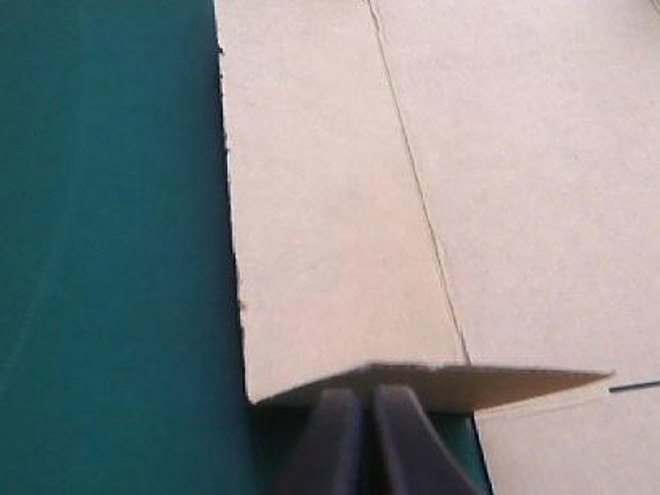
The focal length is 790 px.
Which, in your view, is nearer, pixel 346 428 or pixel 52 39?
pixel 346 428

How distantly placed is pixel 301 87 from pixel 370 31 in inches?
2.76

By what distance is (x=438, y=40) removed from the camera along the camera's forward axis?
1.525 ft

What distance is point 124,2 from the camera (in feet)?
1.605

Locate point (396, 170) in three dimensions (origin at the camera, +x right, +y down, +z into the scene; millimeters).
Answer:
(34, -40, 405)

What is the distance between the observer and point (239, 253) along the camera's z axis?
0.337 m

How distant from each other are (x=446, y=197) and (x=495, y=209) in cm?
2.5

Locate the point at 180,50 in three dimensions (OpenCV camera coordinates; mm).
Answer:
(-87, -115, 464)

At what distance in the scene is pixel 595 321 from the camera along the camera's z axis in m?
0.351

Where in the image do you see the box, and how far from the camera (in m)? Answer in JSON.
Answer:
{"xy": [577, 165], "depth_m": 0.405}

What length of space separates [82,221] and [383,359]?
16.4cm

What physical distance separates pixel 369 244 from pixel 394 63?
133 mm

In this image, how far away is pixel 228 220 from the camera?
1.278 ft

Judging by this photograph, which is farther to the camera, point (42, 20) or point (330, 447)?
point (42, 20)

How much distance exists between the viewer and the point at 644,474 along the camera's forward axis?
12.26 inches

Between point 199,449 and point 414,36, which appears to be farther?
point 414,36

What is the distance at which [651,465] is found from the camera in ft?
1.028

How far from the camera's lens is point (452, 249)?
14.79 inches
